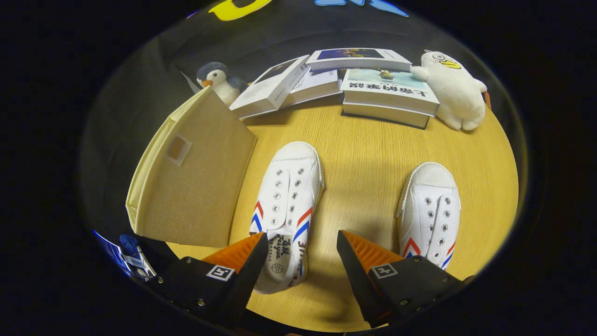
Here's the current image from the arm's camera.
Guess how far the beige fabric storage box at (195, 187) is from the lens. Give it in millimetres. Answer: About 180 millimetres.
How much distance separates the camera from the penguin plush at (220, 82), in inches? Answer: About 12.2 inches.
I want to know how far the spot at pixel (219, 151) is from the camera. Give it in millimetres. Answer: About 223 millimetres.
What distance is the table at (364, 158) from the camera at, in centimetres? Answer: About 22.7 centimetres.
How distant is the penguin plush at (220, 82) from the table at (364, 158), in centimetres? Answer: About 44.0 centimetres.
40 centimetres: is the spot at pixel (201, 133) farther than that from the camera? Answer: No.
